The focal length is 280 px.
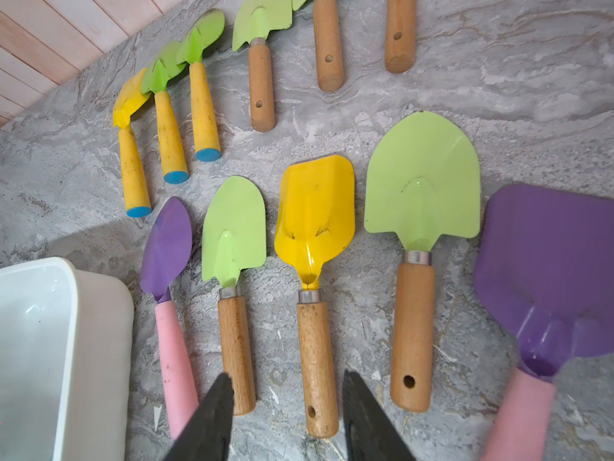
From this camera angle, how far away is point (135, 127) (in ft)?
1.18

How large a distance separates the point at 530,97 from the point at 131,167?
14.43 inches

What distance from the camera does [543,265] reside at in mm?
165

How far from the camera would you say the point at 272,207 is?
256mm

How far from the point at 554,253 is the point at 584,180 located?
0.169 feet

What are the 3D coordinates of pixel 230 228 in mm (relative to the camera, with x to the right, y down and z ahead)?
(-70, -2, 251)

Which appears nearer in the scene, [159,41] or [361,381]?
[361,381]

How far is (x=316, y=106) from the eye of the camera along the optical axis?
26.1cm

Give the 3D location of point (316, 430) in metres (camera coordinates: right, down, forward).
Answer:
(0.005, 0.122, 0.184)

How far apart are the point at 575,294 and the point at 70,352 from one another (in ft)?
1.10

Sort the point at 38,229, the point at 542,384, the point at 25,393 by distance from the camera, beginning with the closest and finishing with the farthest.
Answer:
the point at 542,384, the point at 25,393, the point at 38,229

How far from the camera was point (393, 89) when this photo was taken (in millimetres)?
237

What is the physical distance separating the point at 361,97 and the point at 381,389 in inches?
8.46

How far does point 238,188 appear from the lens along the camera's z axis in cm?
26.9

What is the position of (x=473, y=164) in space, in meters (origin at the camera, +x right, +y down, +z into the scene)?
(0.115, -0.043, 0.201)

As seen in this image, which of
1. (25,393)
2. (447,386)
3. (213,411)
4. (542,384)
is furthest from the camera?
(25,393)

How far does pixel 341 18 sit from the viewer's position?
0.27m

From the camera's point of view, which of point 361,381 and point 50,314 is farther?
point 50,314

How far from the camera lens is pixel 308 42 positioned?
28.0 cm

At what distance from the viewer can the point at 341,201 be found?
0.21 m

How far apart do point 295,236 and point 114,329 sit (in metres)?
0.20

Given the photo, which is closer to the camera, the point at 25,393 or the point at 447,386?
the point at 447,386

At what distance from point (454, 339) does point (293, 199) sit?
14.5 cm
